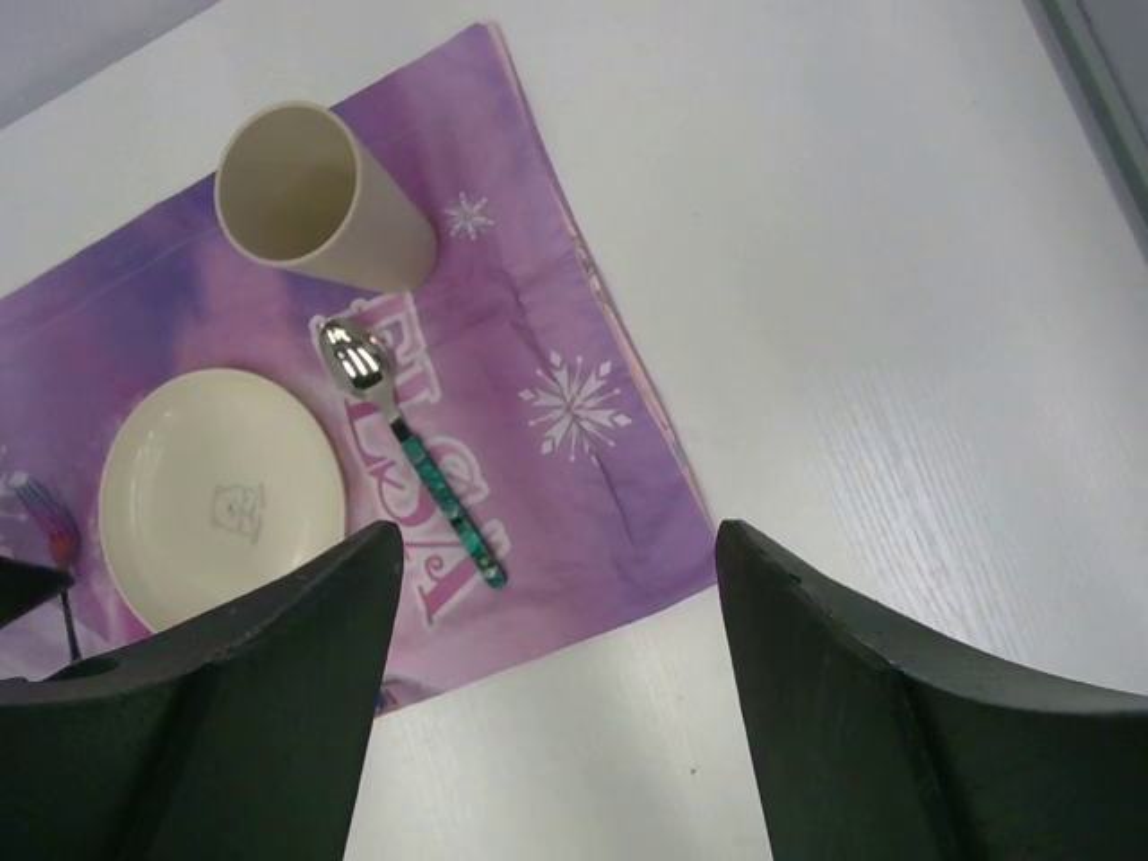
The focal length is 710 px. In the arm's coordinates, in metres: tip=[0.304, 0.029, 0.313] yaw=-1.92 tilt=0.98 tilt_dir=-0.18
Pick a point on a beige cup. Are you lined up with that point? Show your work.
Beige cup: pixel (309, 205)
Where the gripper would land, going straight down: (676, 509)
Offset right in the image ≈ -0.214 m
Offset up in the image ≈ 0.181 m
Image right, in the arm's axes = (cos(yaw), sin(yaw)) = (cos(-1.92), sin(-1.92)) = (-0.342, -0.940)
Image up, in the arm's axes = (-sin(yaw), cos(yaw)) = (0.940, -0.342)
Move = offset right · image right + offset up · image up = -0.214 · (-0.342, -0.940) + 0.181 · (0.940, -0.342) = (0.243, 0.139) m
Target = tip + move = (0.304, 0.029) + (0.243, 0.139) = (0.547, 0.168) m
Length of the move = √(0.243² + 0.139²) = 0.280 m
Lined up (within 0.02 m)? 0.280 ≥ 0.02, so no
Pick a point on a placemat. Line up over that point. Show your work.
Placemat: pixel (524, 386)
Where the gripper would land, going straight down: (676, 509)
Offset right in the image ≈ -0.096 m
Offset up in the image ≈ 0.077 m
Image right, in the arm's axes = (cos(yaw), sin(yaw)) = (cos(-1.92), sin(-1.92)) = (-0.342, -0.940)
Image up, in the arm's axes = (-sin(yaw), cos(yaw)) = (0.940, -0.342)
Move = offset right · image right + offset up · image up = -0.096 · (-0.342, -0.940) + 0.077 · (0.940, -0.342) = (0.105, 0.064) m
Target = tip + move = (0.304, 0.029) + (0.105, 0.064) = (0.409, 0.093) m
Length of the move = √(0.105² + 0.064²) = 0.123 m
Lined up already (within 0.02 m)? 0.123 ≥ 0.02, so no
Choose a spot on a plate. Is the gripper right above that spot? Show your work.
Plate: pixel (221, 485)
Where the gripper would land, going straight down: (676, 509)
Offset right in the image ≈ -0.325 m
Offset up in the image ≈ 0.013 m
Image right, in the arm's axes = (cos(yaw), sin(yaw)) = (cos(-1.92), sin(-1.92)) = (-0.342, -0.940)
Image up, in the arm's axes = (-sin(yaw), cos(yaw)) = (0.940, -0.342)
Move = offset right · image right + offset up · image up = -0.325 · (-0.342, -0.940) + 0.013 · (0.940, -0.342) = (0.123, 0.301) m
Target = tip + move = (0.304, 0.029) + (0.123, 0.301) = (0.427, 0.330) m
Length of the move = √(0.123² + 0.301²) = 0.325 m
Lined up (within 0.02 m)? 0.325 ≥ 0.02, so no
